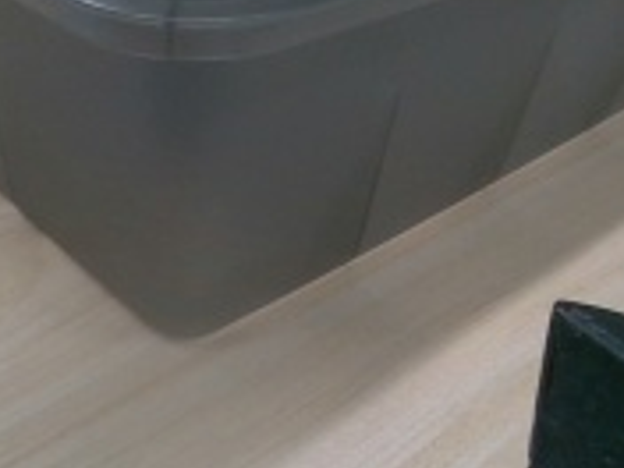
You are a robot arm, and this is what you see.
depth of the point at <558, 235> relative to the point at <600, 345>, how much more
[A] 13.7 cm
[B] 41.6 cm
[C] 23.9 cm
[D] 7.8 cm
-> [A]
Depth to the point at <462, 381>, please.
[A] 34.3 cm
[B] 67.0 cm
[C] 17.6 cm
[D] 9.0 cm
-> [C]
Estimate the distance between the camera and the point at <583, 388>.
[A] 4.1 cm
[B] 9.0 cm
-> [B]
What depth would a depth sensor at the camera report for the point at <271, 413>?
[A] 38.3 cm
[B] 16.0 cm
[C] 10.3 cm
[D] 24.8 cm
-> [B]
Estimate the distance that separates the point at <462, 381> and the point at <416, 327>.
-> 1.8 cm.
Give me the range from the camera to the point at <359, 207>.
[A] 6.0 cm
[B] 10.6 cm
[C] 18.7 cm
-> [C]
what depth is the point at <416, 327> at
[A] 56.2 cm
[B] 27.0 cm
[C] 39.0 cm
[D] 18.7 cm
-> [D]
